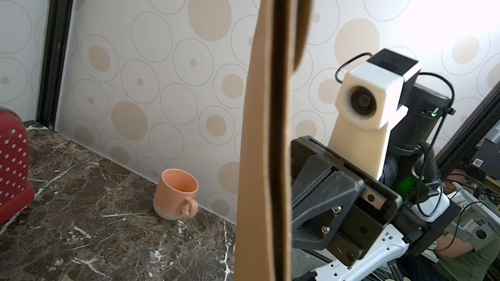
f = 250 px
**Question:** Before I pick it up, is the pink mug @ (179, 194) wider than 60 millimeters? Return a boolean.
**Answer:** true

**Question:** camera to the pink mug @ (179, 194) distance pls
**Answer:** 56.9 centimeters

